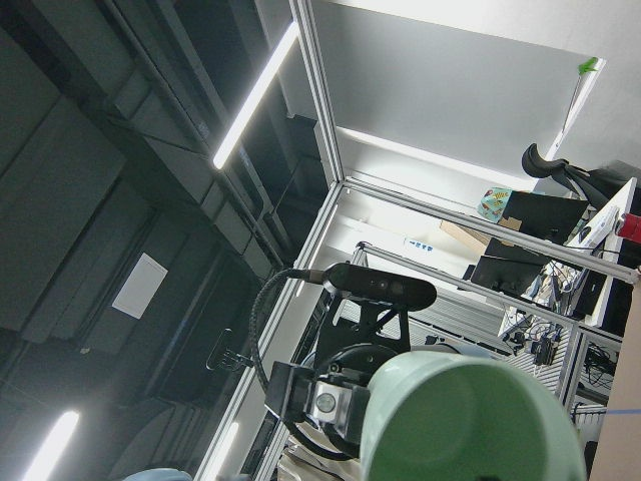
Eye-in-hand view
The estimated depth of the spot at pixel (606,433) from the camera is 115 centimetres.
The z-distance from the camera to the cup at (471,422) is 20 centimetres.
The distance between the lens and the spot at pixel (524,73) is 328 centimetres.
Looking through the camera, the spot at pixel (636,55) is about 273 centimetres away.
